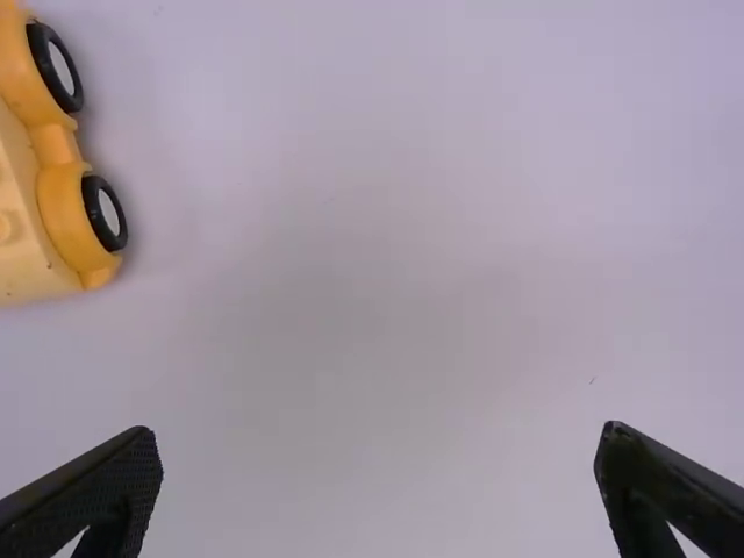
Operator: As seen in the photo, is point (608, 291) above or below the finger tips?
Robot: above
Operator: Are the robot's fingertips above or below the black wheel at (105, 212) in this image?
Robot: below
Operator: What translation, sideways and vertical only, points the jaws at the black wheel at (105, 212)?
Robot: 91 millimetres to the left, 28 millimetres up
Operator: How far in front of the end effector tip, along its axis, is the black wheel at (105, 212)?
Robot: around 76 millimetres
